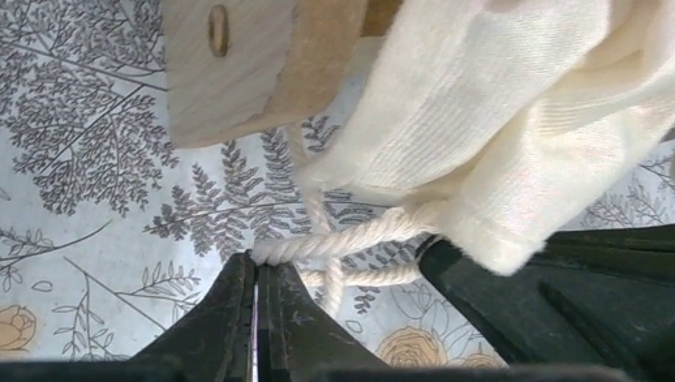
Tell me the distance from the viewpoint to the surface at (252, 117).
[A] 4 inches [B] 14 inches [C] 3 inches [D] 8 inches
A
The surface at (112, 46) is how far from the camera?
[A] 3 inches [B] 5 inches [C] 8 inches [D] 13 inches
C
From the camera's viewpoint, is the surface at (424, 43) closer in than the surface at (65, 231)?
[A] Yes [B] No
A
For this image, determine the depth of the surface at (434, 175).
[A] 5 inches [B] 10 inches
A
